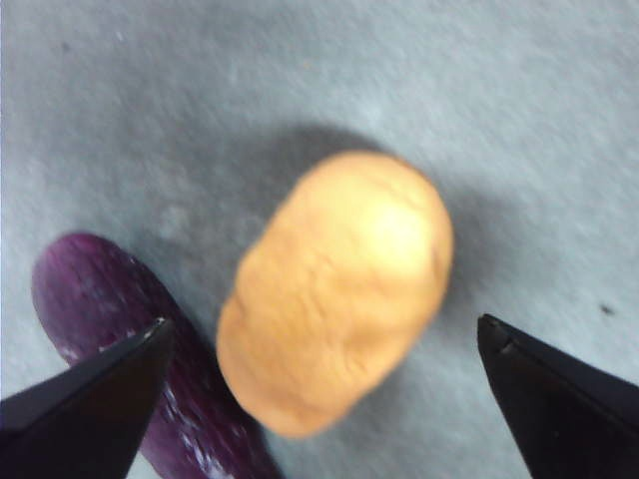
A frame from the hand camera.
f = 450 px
<question>Tell me how wide the potato is.</question>
<answer>About 0.058 meters</answer>
<question>Actual length of the potato, please.</question>
<answer>About 0.096 meters</answer>
<question>What's the distance from my viewpoint to the eggplant?</question>
<answer>About 0.178 meters</answer>
